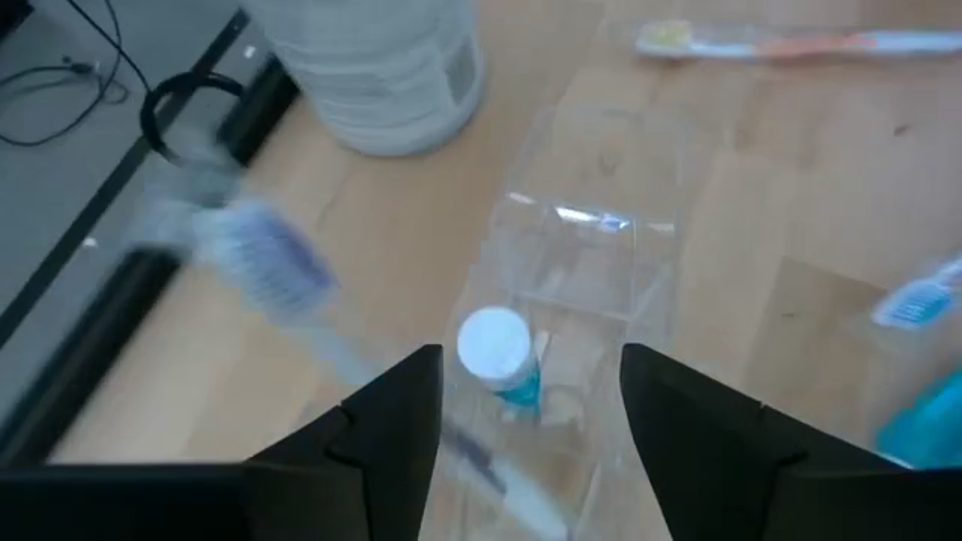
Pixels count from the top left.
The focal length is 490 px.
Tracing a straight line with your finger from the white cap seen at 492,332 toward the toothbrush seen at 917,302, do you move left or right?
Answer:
right
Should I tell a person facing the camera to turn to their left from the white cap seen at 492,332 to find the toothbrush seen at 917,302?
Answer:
yes
